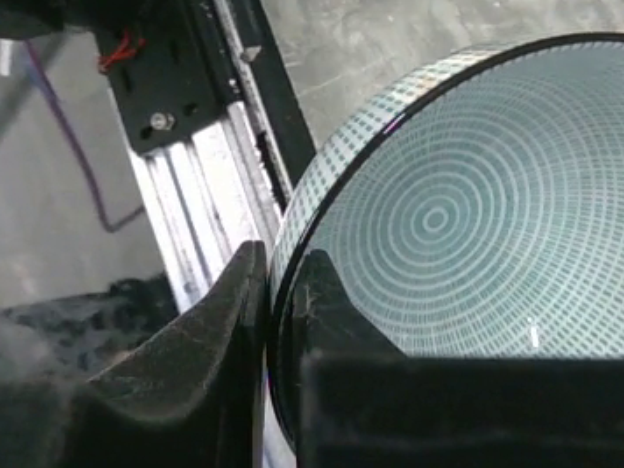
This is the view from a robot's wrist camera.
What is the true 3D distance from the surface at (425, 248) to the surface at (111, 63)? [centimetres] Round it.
30
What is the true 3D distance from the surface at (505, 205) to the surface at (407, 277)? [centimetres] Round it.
3
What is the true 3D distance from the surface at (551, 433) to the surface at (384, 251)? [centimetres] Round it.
13
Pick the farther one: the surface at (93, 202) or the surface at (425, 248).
surface at (93, 202)
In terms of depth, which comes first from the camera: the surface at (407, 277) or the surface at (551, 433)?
surface at (551, 433)
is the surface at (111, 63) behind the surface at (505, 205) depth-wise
Yes.
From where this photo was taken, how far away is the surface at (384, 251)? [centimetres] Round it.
17
